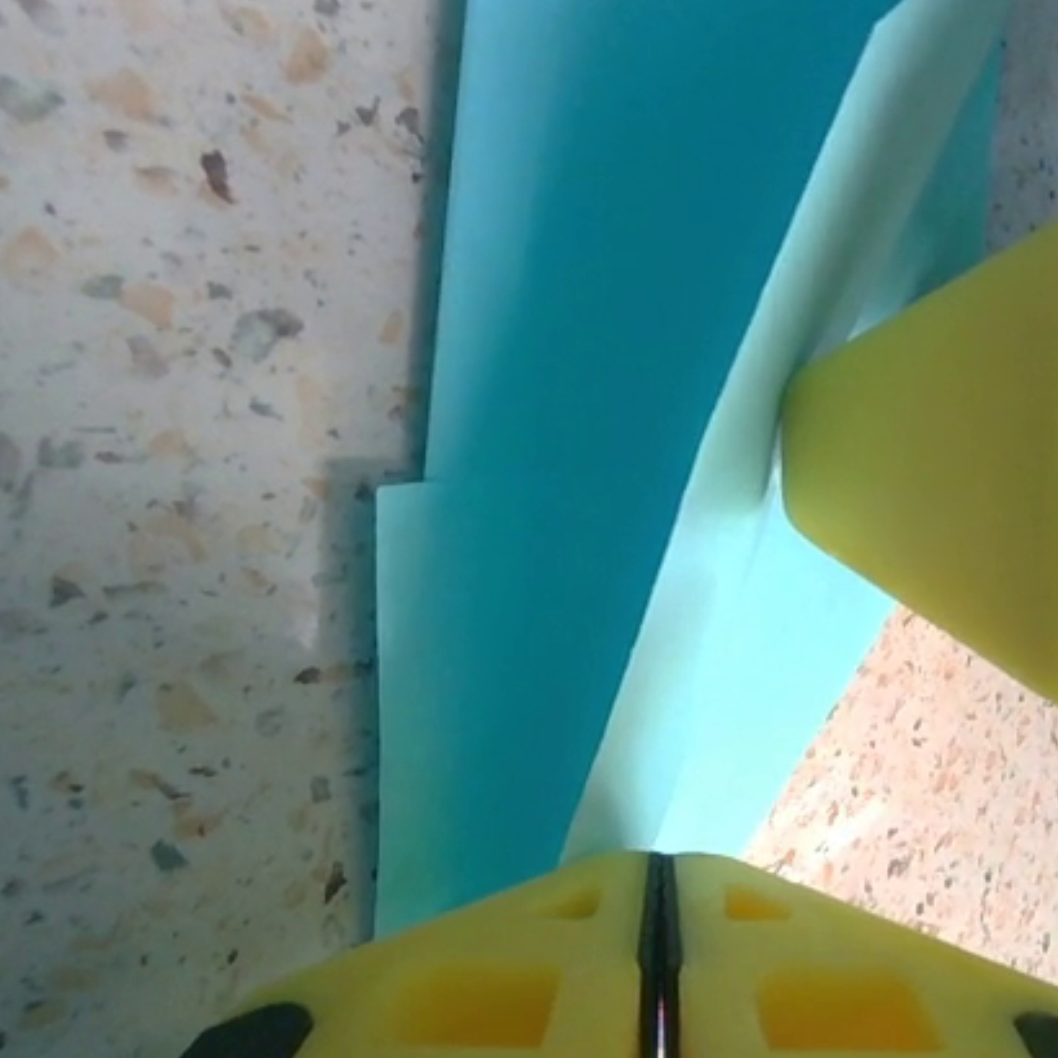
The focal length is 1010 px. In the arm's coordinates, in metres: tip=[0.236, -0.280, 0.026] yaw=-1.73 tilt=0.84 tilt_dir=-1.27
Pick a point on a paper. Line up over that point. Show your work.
Paper: at (651, 91)
Where the gripper would land: (568, 852)
Error right in the image ~ 0.012 m
Error up in the image ~ 0.077 m
Image right, in the arm's axes = (cos(yaw), sin(yaw)) = (cos(-1.73), sin(-1.73)) = (-0.159, -0.987)
Image up, in the arm's axes = (-sin(yaw), cos(yaw)) = (0.987, -0.159)
Move = error right * image right + error up * image up = 0.012 * (-0.159, -0.987) + 0.077 * (0.987, -0.159) = (0.074, -0.024) m
Goal = tip + move = (0.236, -0.280) + (0.074, -0.024) = (0.310, -0.304) m
Distance to move = sqrt(0.074**2 + (-0.024)**2) = 0.078 m
Lined up before the move (within 0.02 m)? 0.078 >= 0.02, so no
